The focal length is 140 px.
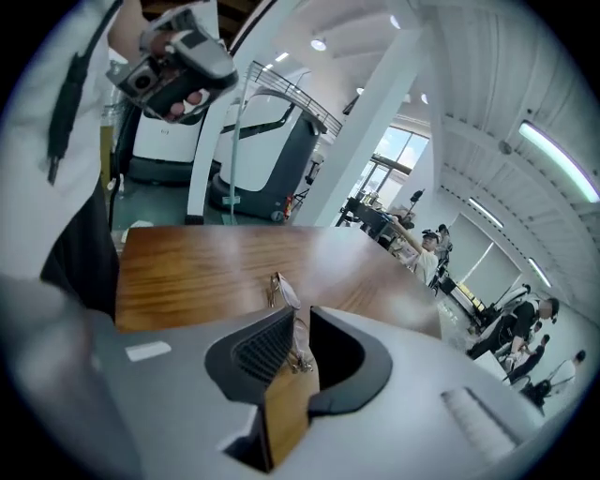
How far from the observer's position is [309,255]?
35.9 centimetres

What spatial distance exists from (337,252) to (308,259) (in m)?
0.141

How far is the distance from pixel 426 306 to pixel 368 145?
1026mm

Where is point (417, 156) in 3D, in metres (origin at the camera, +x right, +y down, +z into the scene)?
(4.450, -3.140, 4.097)

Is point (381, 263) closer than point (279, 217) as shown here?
Yes

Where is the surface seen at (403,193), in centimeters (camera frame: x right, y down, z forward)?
(386.5, -167.6, 459.3)

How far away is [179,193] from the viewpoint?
3.191 ft

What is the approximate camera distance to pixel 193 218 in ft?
2.408

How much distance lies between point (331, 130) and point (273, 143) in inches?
288.33

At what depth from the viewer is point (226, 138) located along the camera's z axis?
4.259 feet

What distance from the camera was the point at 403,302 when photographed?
0.367 m

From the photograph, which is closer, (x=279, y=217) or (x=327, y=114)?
(x=279, y=217)

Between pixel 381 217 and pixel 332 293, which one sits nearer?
pixel 332 293

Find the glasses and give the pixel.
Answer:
(283, 292)

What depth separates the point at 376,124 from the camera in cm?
75.5

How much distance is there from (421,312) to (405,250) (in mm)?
5217

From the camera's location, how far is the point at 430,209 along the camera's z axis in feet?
12.646

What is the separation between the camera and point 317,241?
0.441 m
